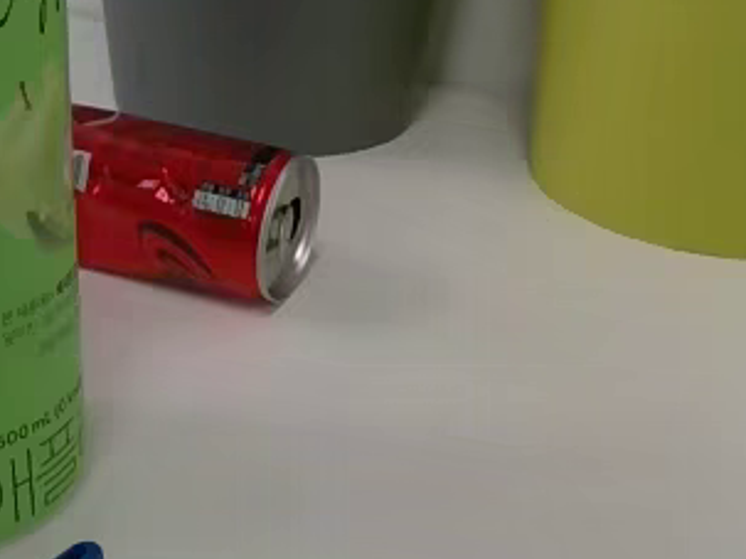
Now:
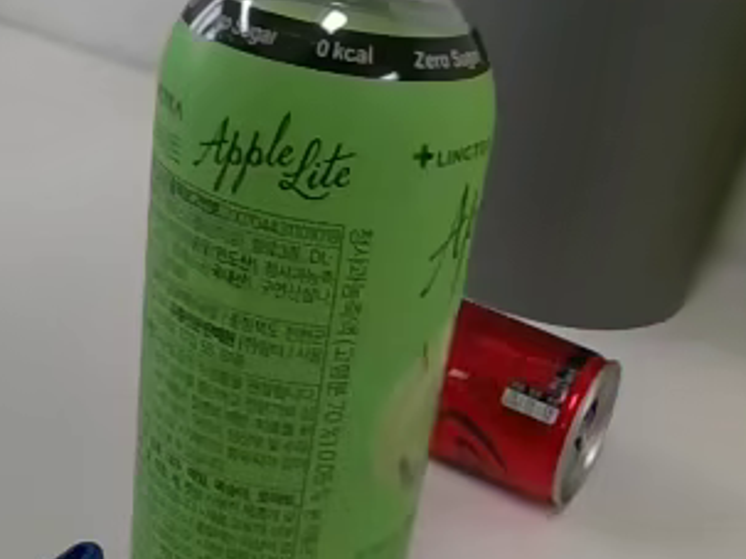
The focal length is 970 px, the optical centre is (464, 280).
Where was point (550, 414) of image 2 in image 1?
[241, 209]
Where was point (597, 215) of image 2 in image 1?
[298, 38]
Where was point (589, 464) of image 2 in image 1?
[302, 263]
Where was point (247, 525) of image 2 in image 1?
out of view
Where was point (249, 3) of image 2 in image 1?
out of view
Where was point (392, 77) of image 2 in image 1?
out of view
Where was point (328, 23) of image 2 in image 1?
out of view
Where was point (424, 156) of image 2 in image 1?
out of view
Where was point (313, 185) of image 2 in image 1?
out of view
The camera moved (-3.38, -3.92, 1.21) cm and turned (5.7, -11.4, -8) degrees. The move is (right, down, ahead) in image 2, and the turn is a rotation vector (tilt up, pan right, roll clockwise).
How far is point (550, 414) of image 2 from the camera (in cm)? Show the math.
Same point in image 1: (241, 209)
Lens distortion: small
With the camera's turn undone = (241, 209) rotated by (-5.7, 11.4, 8) degrees = (443, 290)
Parallax in y = 290 − 414 = -124 px
Pixels from centre = 290 − 280 = 10 px
Depth = (focal length × move down − pixels from centre × move ahead) ÷ parallax = (970 × (-3.92) − 10 × 1.21) ÷ (-124) = (-3802.4 − 12.1) ÷ (-124) = -3814.5 ÷ (-124) = 30.8 cm
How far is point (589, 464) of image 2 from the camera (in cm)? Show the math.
Same point in image 1: (302, 263)
Lens distortion: small
With the camera's turn undone = (302, 263) rotated by (-5.7, 11.4, 8) degrees = (493, 351)
Parallax in y = 351 − 464 = -113 px
Pixels from centre = 351 − 280 = 71 px
Depth = (focal length × move down − pixels from centre × move ahead) ÷ parallax = (970 × (-3.92) − 71 × 1.21) ÷ (-113) = (-3802.4 − 85.91) ÷ (-113) = -3888.31 ÷ (-113) = 34.4 cm
